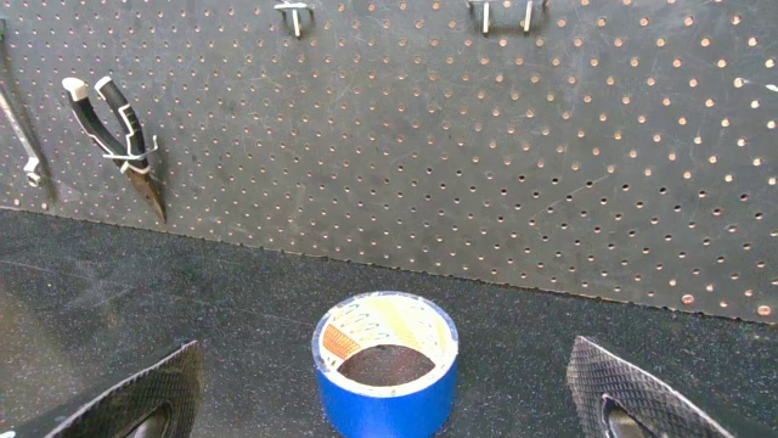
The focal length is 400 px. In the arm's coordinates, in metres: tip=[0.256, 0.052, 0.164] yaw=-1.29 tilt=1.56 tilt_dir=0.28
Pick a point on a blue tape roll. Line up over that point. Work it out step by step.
Blue tape roll: pixel (388, 364)
Going straight down, the gripper lands: below the image
Gap right in the image ≈ -0.006 m
Gap up in the image ≈ 0.138 m
Image right, in the arm's axes = (cos(yaw), sin(yaw)) = (cos(-1.29), sin(-1.29)) = (0.277, -0.961)
Image up, in the arm's axes = (-sin(yaw), cos(yaw)) = (0.961, 0.277)
Move = gap right * image right + gap up * image up = -0.006 * (0.277, -0.961) + 0.138 * (0.961, 0.277) = (0.131, 0.044) m
Goal = tip + move = (0.256, 0.052) + (0.131, 0.044) = (0.387, 0.096) m
Distance to move = sqrt(0.131^2 + 0.044^2) = 0.138 m
Lined up already (within 0.02 m)? 0.138 >= 0.02, so no
